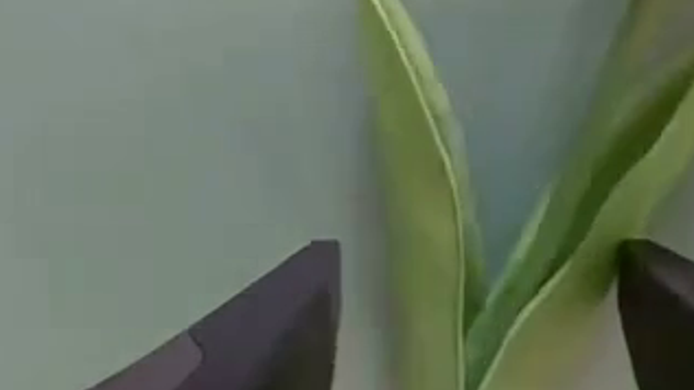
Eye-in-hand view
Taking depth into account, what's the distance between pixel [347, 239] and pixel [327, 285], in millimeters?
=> Around 31 mm.
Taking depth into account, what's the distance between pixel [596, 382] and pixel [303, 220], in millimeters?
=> Around 57 mm.
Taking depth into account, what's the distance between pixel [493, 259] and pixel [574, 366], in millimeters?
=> Around 22 mm.
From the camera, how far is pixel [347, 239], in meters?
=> Looks like 0.123 m.
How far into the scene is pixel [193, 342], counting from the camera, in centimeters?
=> Pixel [193, 342] sits about 7.4 cm away.
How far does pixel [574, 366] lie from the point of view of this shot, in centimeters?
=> The depth is 11.7 cm.
